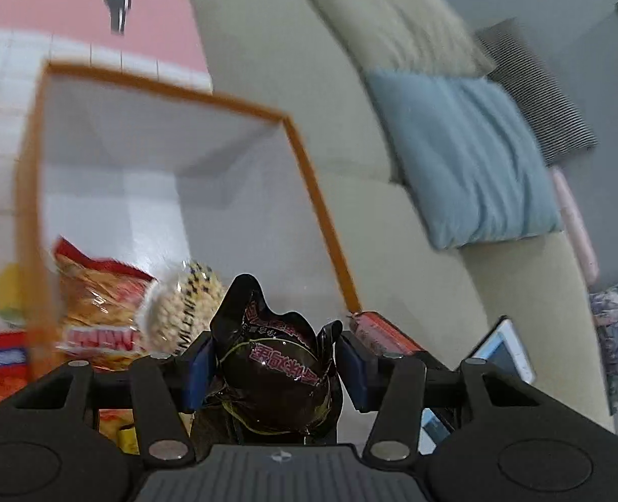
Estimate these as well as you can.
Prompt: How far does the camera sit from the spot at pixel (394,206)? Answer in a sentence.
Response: The depth is 64.5 cm.

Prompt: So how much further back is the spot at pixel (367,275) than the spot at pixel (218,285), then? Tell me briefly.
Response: By about 20.1 cm.

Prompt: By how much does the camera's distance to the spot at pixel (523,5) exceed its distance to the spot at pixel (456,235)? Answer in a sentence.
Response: I'd say 25.2 cm.

